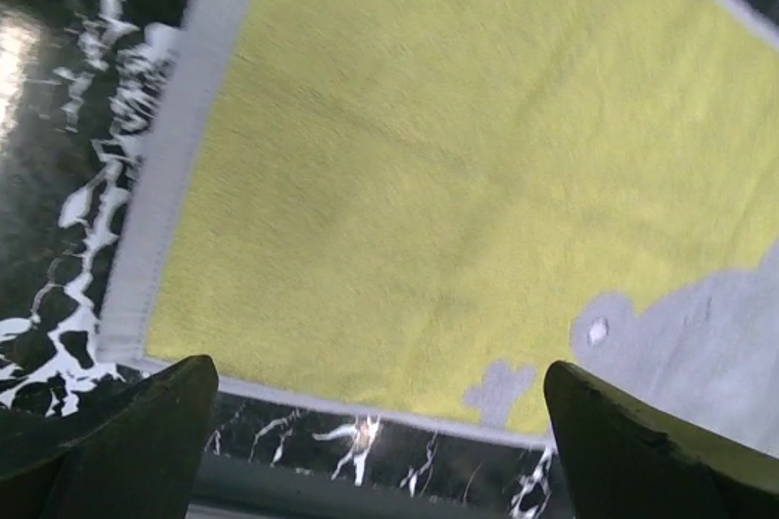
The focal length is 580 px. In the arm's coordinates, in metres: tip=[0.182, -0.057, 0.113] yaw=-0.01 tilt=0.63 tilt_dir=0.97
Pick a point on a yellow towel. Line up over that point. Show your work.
Yellow towel: at (472, 136)
Where the gripper would land: (286, 261)
Offset right in the picture ≈ 0.084 m
Offset up in the picture ≈ 0.049 m
Picture right, in the arm's axes = (cos(yaw), sin(yaw)) = (cos(-0.01), sin(-0.01)) = (1.000, -0.010)
Picture up, in the arm's axes = (-sin(yaw), cos(yaw)) = (0.010, 1.000)
Move = offset right × picture right + offset up × picture up = 0.084 × (1.000, -0.010) + 0.049 × (0.010, 1.000) = (0.084, 0.048) m
Target = tip + move = (0.182, -0.057) + (0.084, 0.048) = (0.266, -0.009) m
Length of the move = √(0.084² + 0.048²) = 0.097 m
Lined up already (within 0.02 m)? 0.097 ≥ 0.02, so no
